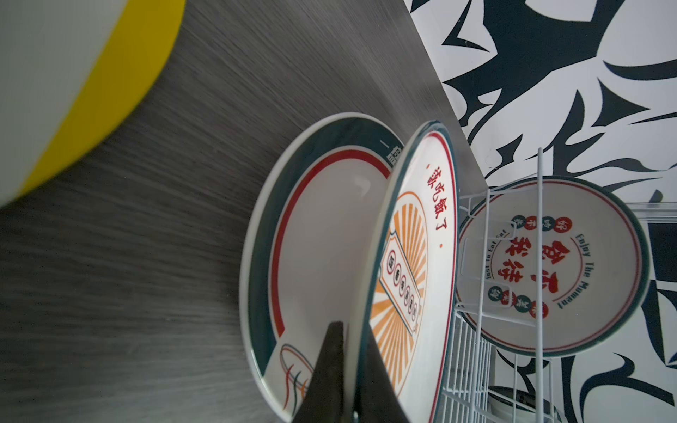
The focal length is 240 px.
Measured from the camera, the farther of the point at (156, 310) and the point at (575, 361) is the point at (575, 361).
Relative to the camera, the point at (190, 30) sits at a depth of 4 inches.
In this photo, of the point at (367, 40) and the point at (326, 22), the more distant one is the point at (367, 40).
